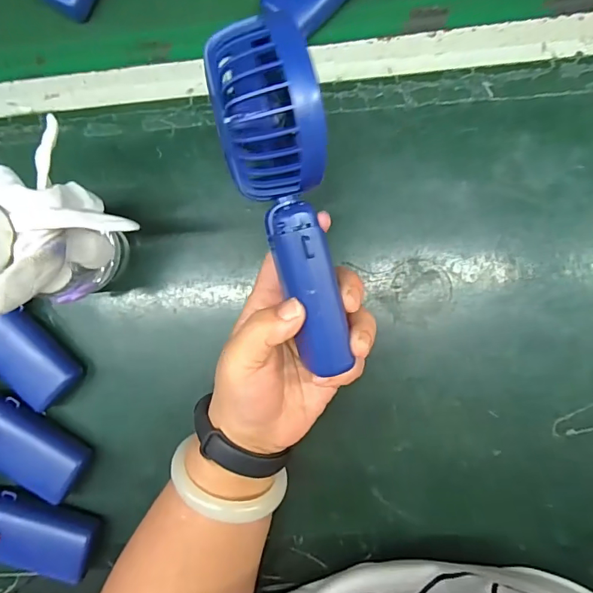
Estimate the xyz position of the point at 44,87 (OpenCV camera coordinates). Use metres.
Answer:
(-0.206, -0.171, 0.337)

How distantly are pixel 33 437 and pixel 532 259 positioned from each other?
0.39 metres

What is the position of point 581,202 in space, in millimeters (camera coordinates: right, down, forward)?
(197, -68, 338)

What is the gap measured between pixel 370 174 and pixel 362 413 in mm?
179

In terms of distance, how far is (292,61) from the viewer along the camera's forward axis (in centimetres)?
19.1

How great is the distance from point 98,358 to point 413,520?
0.26 m

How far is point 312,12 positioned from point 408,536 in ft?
1.25

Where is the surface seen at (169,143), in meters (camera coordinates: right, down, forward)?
(-0.100, -0.119, 0.334)

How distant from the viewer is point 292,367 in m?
0.28

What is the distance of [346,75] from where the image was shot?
1.112 ft

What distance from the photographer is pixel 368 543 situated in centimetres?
35.0

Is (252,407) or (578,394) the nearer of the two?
(252,407)

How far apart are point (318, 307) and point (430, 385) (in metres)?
0.15

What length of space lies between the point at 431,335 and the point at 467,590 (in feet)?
0.51

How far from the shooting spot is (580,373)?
0.35 metres

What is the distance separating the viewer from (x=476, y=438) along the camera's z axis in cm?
34.7

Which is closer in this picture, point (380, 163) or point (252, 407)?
point (252, 407)

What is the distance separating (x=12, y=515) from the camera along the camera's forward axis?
0.32m

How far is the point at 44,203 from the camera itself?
20.6cm

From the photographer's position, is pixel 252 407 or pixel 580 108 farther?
pixel 580 108

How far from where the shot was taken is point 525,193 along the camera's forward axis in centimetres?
34.0
